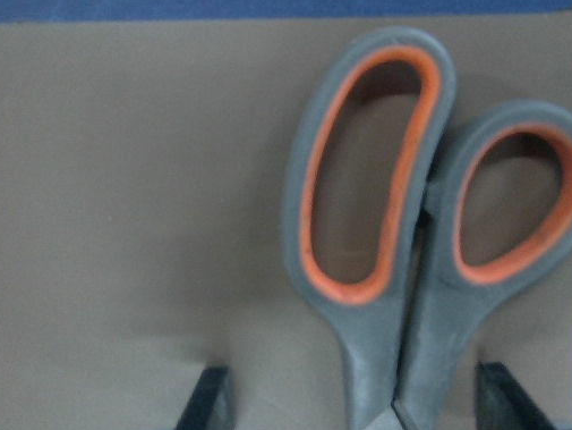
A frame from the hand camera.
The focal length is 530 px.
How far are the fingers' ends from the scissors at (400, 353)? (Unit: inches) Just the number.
1.1
